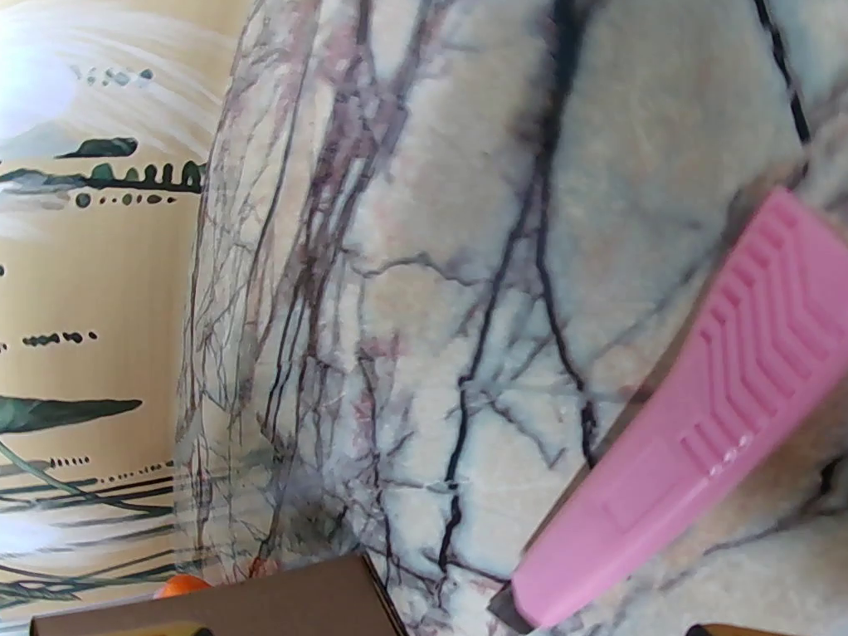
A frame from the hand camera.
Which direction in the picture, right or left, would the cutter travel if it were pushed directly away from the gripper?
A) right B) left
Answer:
A
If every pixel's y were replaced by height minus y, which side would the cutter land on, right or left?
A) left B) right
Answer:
B
